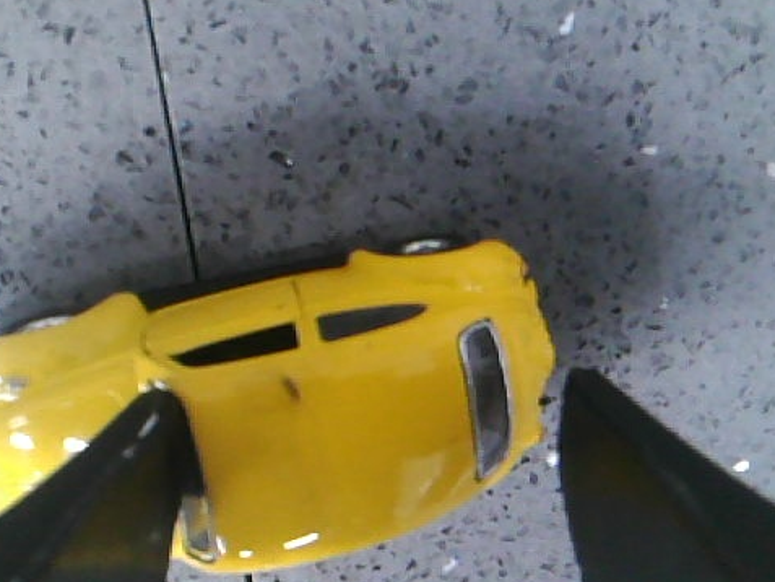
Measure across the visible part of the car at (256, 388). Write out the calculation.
True span ~ 4.2 cm
Edges: (238, 285), (288, 565)
Span in pixels = sqrt((288 - 238)**2 + (565 - 285)**2) = 284 px
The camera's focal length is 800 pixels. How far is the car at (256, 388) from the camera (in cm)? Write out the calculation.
Distance = focal length * true span / span in pixels = 800 * 4.2 / 284 = 11.8 cm
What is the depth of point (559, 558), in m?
0.175
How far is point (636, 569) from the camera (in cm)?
8.8
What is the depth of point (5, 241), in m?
0.144
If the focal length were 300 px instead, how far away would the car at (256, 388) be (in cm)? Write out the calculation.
Distance = focal length * true span / span in pixels = 300 * 4.2 / 284 = 4.4 cm
